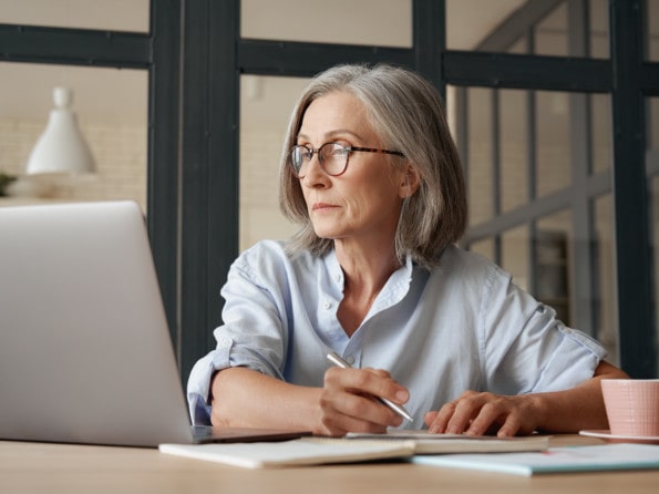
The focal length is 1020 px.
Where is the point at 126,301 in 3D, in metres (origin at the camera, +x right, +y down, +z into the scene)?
(-0.21, 0.06, 1.06)

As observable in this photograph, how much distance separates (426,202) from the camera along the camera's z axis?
2.13 meters

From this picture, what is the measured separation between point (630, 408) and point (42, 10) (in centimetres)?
224

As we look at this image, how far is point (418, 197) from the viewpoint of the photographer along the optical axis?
2.15 metres

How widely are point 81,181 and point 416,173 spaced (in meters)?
5.44

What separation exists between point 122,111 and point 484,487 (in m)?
2.44

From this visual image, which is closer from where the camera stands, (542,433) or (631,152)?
(542,433)

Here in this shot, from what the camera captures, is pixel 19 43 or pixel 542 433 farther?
pixel 19 43

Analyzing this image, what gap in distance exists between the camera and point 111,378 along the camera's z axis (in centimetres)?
110

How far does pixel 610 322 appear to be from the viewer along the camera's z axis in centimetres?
327

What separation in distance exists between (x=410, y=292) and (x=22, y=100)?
157cm

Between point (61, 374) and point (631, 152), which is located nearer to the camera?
point (61, 374)

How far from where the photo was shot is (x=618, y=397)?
1.34m

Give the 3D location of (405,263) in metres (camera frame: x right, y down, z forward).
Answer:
(0.16, 0.03, 2.07)

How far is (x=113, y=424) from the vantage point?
3.71ft

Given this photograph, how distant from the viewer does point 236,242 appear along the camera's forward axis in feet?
9.74

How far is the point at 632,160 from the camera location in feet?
10.6

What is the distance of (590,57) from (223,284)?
140 cm

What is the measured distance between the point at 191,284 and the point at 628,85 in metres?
1.53

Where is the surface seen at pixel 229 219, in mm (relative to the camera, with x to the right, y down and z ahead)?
(-292, -79, 2980)

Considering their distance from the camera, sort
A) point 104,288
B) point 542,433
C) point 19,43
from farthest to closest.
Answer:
point 19,43 → point 542,433 → point 104,288

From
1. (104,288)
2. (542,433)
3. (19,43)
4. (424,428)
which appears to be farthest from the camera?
(19,43)

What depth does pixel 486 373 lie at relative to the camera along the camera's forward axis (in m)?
2.01
